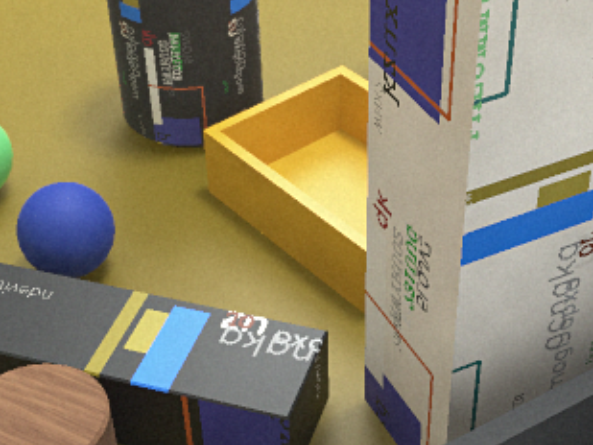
What's the camera's distance to the box at (118, 338)?
A) 0.430 m
B) 0.739 m
C) 0.251 m
D) 0.146 m

A) 0.430 m

Next, the distance between the box at (118, 338) and the point at (190, 87).
A) 0.083 m
B) 0.160 m

B) 0.160 m

what is distance of the point at (190, 87) to the camera
A) 0.552 m
B) 0.287 m

A) 0.552 m

Estimate depth: the point at (469, 265).
A) 0.346 m
B) 0.243 m

A) 0.346 m

how far away is the point at (104, 401) from the point at (384, 187)
A) 0.245 m
B) 0.116 m

B) 0.116 m

Give the depth of the point at (384, 188) relative to the camera.
A) 0.377 m
B) 0.185 m
C) 0.091 m
D) 0.044 m

A) 0.377 m

